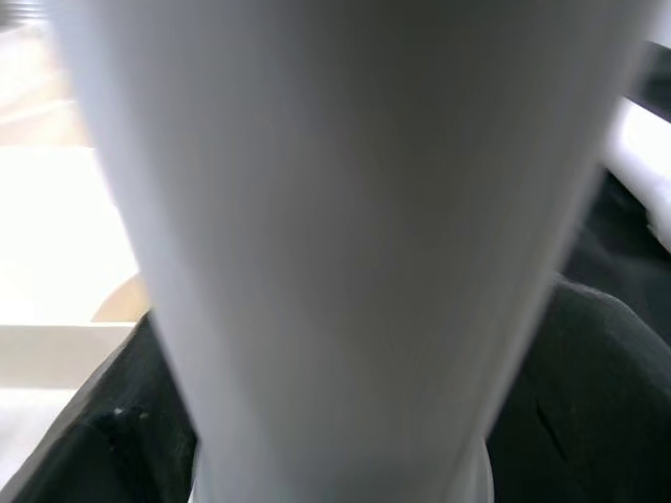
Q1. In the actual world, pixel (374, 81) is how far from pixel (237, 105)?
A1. 15 millimetres.

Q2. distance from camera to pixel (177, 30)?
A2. 44 millimetres.

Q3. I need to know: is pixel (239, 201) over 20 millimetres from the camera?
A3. Yes.

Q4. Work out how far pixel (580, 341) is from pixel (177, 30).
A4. 68 millimetres.

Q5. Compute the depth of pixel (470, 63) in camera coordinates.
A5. 41 millimetres.

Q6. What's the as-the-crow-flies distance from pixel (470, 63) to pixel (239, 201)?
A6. 29 millimetres.

